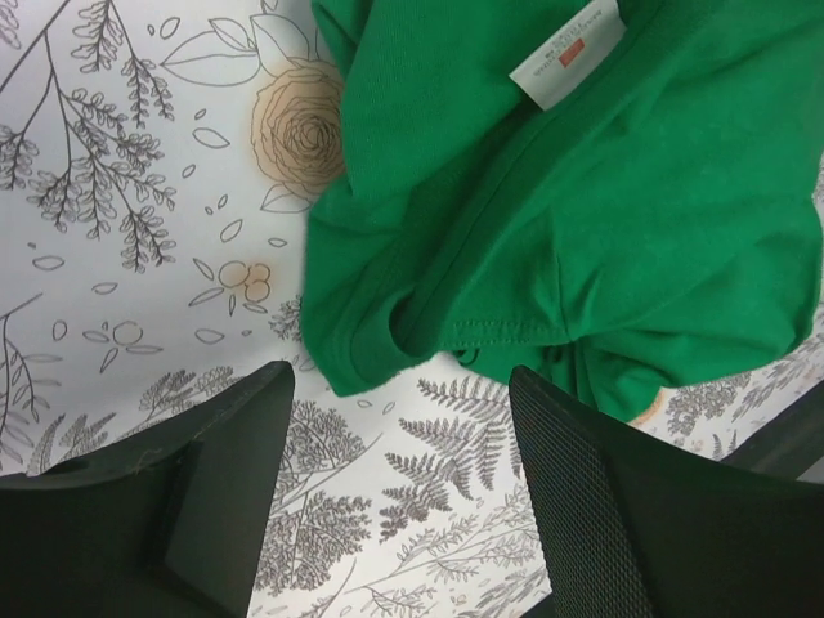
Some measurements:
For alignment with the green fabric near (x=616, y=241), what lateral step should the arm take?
right by 0.073 meters
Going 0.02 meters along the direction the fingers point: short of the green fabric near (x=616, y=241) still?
yes
